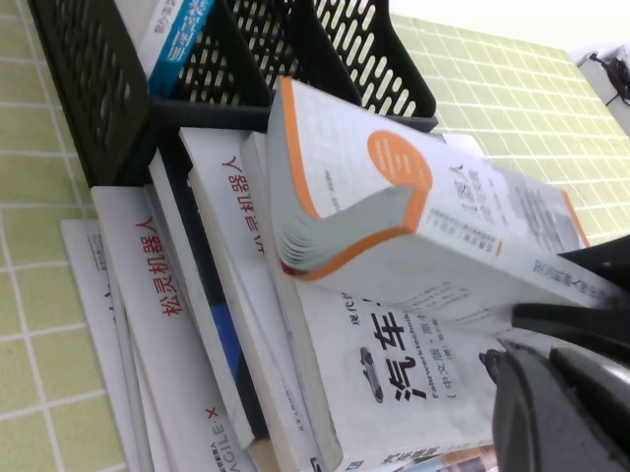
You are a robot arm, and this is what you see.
What's the camera's distance to the spot at (242, 122)?
(A) 19 cm
(B) 10 cm
(C) 73 cm
(D) 37 cm
Answer:
D
What's the camera's distance to the car-suspension book seen at (413, 374)?
(A) 6 cm
(B) 18 cm
(C) 10 cm
(D) 31 cm
Answer:
D
What's the camera's distance to the spot at (568, 137)?
(A) 90 cm
(B) 49 cm
Answer:
A
